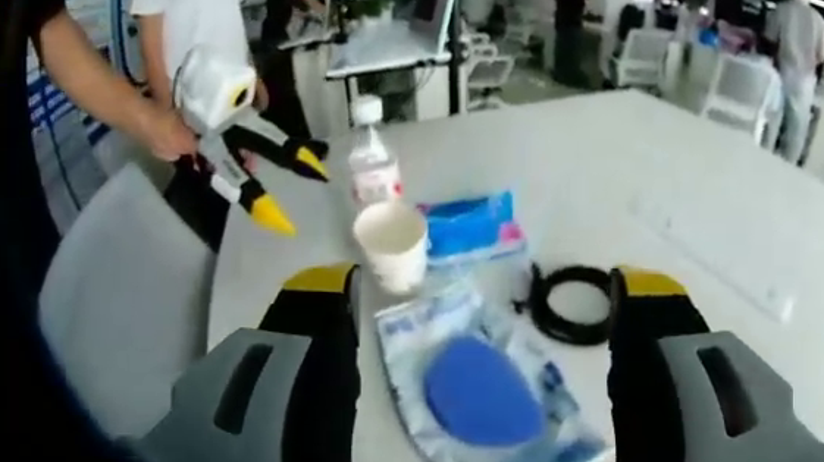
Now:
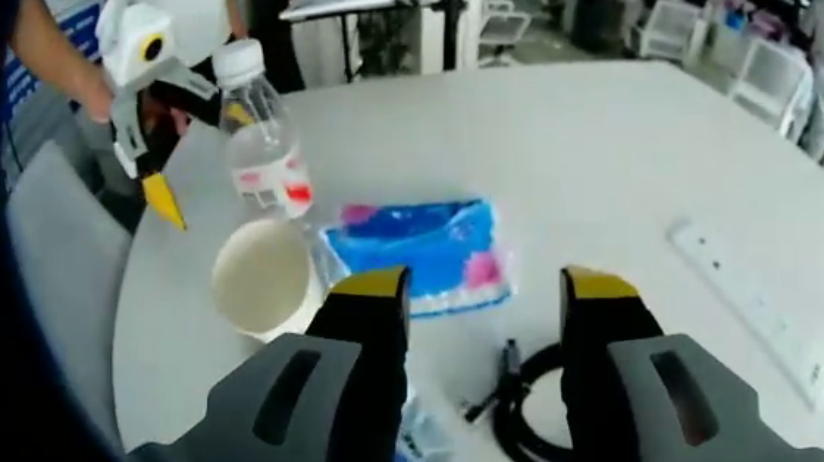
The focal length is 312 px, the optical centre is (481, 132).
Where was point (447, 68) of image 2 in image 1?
[452, 112]
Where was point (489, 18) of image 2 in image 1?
[476, 63]
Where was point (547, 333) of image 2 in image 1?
[559, 261]
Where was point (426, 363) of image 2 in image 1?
[485, 286]
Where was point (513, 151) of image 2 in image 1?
[517, 165]
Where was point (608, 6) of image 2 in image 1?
[586, 40]
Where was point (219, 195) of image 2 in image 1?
[301, 210]
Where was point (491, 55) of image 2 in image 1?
[480, 97]
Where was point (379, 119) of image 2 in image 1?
[416, 151]
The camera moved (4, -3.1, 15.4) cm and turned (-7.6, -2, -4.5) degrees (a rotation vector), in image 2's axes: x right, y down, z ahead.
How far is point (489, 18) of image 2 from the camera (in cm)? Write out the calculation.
In image 1: (476, 63)
Lens distortion: small
Corrected for the turn = (476, 63) rotated by (7.6, 2, 4.5) degrees = (494, 18)
Shift in x = 494 - 489 = 5 px, too small to triangulate
Estimated depth ≈ 204.7 cm
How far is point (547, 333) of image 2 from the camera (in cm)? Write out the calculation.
In image 1: (559, 261)
Lens distortion: too large to triangulate
Estimated depth ≈ 18.4 cm
